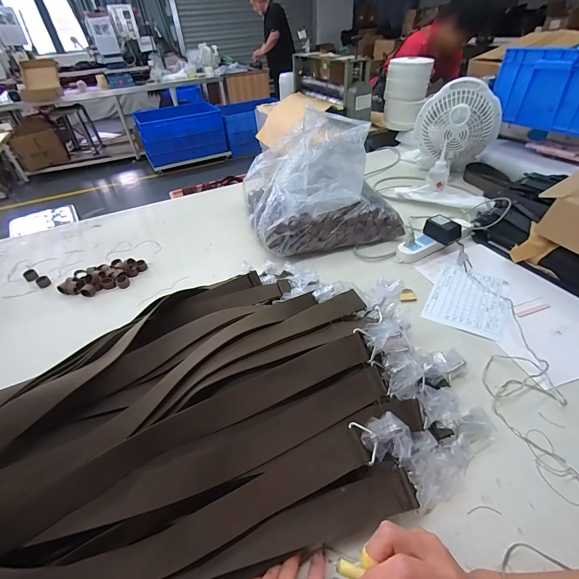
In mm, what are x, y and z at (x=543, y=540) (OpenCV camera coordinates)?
(282, 278, 346)

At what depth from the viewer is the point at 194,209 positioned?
1045 mm

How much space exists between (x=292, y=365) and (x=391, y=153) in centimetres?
122.0

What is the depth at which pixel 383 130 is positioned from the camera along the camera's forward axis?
1416 mm

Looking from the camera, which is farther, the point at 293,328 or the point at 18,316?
the point at 18,316

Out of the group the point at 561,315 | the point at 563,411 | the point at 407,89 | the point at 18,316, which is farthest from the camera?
the point at 407,89

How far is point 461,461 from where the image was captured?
0.400m

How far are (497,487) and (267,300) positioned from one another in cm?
40.8

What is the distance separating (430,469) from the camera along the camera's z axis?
0.393 m

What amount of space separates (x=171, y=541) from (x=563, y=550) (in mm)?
431

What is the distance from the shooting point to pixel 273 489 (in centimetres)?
37.3

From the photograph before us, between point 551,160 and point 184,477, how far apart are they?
1303 millimetres

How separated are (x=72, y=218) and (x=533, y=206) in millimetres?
1873

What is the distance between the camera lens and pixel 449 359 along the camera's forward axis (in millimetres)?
525

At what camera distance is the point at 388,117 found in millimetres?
1424

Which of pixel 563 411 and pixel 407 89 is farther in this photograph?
pixel 407 89

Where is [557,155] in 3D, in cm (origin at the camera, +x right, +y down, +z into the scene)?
(86.7, -43.5, 101.3)

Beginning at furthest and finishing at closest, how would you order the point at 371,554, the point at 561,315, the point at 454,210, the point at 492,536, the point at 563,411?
the point at 454,210, the point at 561,315, the point at 563,411, the point at 492,536, the point at 371,554

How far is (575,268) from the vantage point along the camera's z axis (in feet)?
2.128

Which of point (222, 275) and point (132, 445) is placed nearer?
point (132, 445)

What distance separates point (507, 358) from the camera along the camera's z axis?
53.9cm

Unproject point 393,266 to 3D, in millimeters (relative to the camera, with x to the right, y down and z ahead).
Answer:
(252, -56, 760)

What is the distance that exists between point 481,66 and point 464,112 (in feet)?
1.486
